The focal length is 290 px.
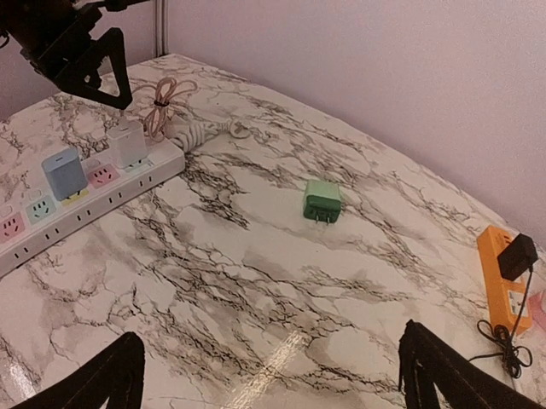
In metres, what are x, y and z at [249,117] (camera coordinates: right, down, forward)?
(-0.028, -0.147, 0.494)

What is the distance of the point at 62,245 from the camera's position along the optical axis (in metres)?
0.265

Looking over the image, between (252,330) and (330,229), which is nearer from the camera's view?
(252,330)

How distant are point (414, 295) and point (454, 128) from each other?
30.4cm

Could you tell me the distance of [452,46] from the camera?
1.143 ft

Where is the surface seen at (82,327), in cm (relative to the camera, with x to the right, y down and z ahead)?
(-16.4, 11.2, 21.1)

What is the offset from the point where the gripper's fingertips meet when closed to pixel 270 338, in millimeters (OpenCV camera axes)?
(3, 66, 142)

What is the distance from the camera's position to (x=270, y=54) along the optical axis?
567 millimetres

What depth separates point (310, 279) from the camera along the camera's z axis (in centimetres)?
28.4

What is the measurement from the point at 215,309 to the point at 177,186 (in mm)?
168

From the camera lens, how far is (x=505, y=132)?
35.4 centimetres

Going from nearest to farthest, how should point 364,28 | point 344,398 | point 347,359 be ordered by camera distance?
point 344,398 < point 347,359 < point 364,28

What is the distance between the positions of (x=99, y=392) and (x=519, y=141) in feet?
1.827

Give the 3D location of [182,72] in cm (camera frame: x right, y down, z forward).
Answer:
(-19.3, -30.0, 61.4)

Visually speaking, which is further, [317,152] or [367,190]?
[317,152]

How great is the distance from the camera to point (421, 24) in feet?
1.184

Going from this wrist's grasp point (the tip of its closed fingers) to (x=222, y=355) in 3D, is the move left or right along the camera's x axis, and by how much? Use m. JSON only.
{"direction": "left", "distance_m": 0.037}

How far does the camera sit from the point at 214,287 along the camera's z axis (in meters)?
0.264

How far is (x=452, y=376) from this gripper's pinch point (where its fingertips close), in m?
0.061

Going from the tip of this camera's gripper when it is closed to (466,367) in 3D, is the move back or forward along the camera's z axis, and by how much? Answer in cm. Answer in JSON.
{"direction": "back", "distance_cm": 3.4}

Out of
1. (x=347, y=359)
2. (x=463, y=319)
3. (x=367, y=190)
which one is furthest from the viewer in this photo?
(x=367, y=190)

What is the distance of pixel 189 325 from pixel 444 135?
0.476 metres

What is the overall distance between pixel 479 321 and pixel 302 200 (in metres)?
0.261

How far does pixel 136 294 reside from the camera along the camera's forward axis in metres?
0.245

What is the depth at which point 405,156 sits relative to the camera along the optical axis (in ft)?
1.573

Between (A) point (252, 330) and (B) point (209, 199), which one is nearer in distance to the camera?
(A) point (252, 330)

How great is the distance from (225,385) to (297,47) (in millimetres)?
562
